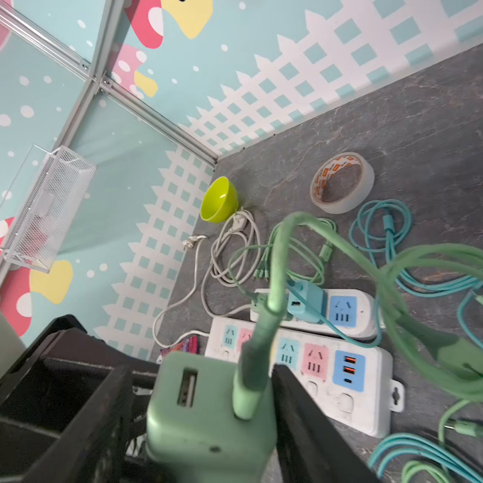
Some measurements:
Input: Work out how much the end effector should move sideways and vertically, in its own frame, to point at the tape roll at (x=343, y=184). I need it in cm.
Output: right 22.5, down 4.1
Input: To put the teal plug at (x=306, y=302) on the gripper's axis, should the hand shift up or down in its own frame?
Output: down
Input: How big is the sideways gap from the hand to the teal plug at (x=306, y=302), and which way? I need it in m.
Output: right 0.125
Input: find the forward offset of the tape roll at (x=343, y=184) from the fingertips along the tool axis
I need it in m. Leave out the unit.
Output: 0.365
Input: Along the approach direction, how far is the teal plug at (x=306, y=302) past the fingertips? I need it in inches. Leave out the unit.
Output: 7.8
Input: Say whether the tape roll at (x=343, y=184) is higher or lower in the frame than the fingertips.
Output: higher
